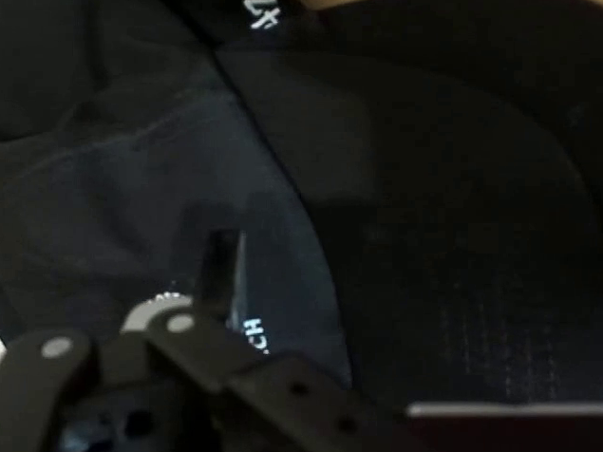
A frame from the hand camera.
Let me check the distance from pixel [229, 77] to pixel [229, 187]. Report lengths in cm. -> 3 centimetres
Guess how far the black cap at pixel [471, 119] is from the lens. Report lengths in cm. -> 18 centimetres
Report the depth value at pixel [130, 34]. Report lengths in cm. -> 21 centimetres
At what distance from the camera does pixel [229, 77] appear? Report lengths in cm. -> 20 centimetres
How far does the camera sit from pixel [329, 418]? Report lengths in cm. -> 9 centimetres
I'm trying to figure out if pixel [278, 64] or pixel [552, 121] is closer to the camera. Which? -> pixel [552, 121]
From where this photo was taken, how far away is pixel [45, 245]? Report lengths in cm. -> 21 centimetres
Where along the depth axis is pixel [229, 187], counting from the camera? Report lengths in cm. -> 20 centimetres
